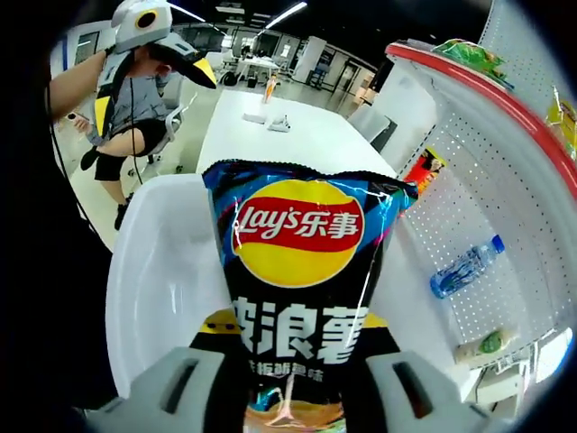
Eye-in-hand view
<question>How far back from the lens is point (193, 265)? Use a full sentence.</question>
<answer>From the lens, point (193, 265) is about 37.1 cm away.</answer>
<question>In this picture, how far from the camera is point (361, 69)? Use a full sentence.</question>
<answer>The z-distance from the camera to point (361, 69) is 496.0 cm.</answer>
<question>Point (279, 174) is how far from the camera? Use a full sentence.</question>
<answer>Point (279, 174) is at a depth of 8.2 cm.</answer>
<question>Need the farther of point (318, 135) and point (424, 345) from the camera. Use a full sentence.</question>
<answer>Between point (318, 135) and point (424, 345), the object deeper in the scene is point (318, 135).</answer>
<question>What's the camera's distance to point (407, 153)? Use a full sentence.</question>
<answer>Looking through the camera, point (407, 153) is about 243.5 cm away.</answer>
